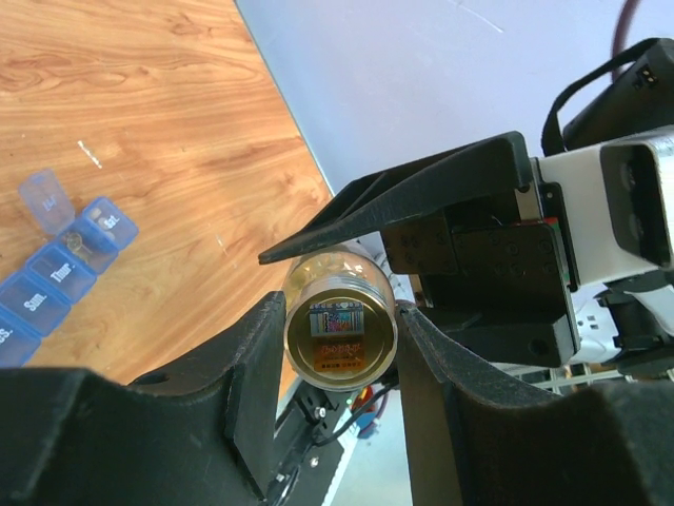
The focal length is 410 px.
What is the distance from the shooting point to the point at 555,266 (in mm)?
170

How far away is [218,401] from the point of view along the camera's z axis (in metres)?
0.070

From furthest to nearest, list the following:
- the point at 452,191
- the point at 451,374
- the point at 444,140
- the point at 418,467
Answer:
the point at 444,140 > the point at 452,191 > the point at 418,467 > the point at 451,374

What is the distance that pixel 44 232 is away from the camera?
0.962ft

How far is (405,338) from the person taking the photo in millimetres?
123

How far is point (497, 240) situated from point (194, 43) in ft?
1.610

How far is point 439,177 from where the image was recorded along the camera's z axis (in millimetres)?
170

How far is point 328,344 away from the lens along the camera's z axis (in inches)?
5.49

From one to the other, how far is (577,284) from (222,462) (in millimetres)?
164

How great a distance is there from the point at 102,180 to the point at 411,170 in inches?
10.99

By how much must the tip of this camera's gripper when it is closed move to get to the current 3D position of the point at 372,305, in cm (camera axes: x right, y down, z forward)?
(1.0, -0.2, -1.2)

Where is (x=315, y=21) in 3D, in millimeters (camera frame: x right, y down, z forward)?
(-47, -397, 689)

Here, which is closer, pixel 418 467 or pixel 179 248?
pixel 418 467

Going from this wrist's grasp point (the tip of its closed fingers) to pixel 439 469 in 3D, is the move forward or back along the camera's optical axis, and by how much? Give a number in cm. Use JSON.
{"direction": "back", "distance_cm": 6.9}

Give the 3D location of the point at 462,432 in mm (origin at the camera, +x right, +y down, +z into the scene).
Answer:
(19, 28, 66)

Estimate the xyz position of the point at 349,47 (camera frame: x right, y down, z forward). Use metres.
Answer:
(0.009, -0.350, 0.687)

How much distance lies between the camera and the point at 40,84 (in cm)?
32.6

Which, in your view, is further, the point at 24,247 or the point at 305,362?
the point at 24,247

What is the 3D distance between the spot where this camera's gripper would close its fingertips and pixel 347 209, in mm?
81

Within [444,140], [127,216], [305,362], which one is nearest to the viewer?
[305,362]

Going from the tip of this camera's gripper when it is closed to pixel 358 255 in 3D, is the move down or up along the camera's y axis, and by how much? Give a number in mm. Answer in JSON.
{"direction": "up", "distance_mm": 19}

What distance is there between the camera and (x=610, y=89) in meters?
0.204

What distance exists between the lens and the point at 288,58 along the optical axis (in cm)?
72.8

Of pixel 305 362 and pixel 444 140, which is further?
pixel 444 140

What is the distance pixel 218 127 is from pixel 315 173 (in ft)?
0.673

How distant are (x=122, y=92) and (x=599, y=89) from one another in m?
0.611

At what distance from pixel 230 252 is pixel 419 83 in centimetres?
43.4
